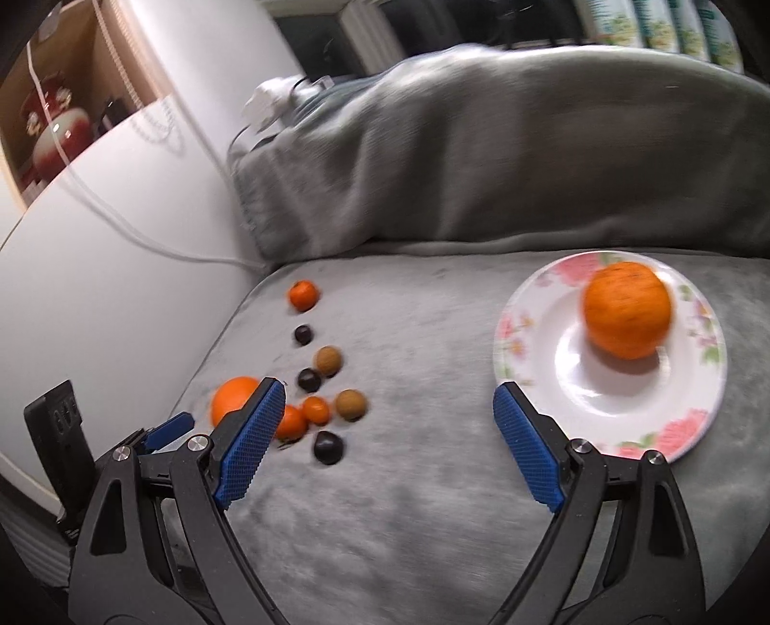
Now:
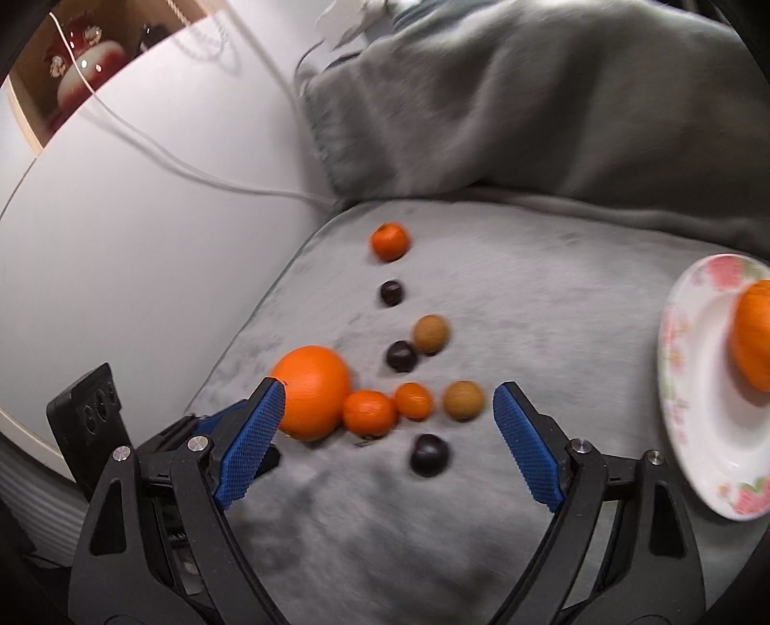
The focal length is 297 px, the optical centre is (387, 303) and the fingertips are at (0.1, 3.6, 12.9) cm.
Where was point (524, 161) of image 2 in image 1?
[402, 217]
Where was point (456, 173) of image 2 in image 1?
[351, 234]
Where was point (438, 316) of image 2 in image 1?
[332, 346]
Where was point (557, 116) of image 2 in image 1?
[418, 176]
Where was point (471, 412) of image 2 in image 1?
[356, 412]
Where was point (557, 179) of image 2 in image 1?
[432, 227]
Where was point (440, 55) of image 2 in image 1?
[325, 142]
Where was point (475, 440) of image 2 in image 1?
[363, 433]
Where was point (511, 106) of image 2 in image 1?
[380, 176]
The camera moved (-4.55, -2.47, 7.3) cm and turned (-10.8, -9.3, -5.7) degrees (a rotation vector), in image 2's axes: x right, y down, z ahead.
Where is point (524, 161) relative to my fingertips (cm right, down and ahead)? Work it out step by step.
Same point in image 1: (402, 217)
Lens distortion: too large to triangulate
Depth ≈ 23.8 cm
Right of the camera ≈ 13.1 cm
Down from the camera ≈ -13.5 cm
Offset = (right, down, depth) - fingertips = (13.1, -13.5, 23.8) - (0.1, 3.6, 12.9) = (13.0, -17.1, 10.9) cm
Would closing now pinch that exact spot? no
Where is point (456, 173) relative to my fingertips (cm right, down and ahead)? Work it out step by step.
Same point in image 1: (351, 234)
Lens distortion: too large to triangulate
Depth ≈ 28.0 cm
Right of the camera ≈ 7.1 cm
Down from the camera ≈ -13.4 cm
Offset = (right, down, depth) - fingertips = (7.1, -13.4, 28.0) - (0.1, 3.6, 12.9) = (7.0, -17.0, 15.1) cm
Would closing now pinch that exact spot? no
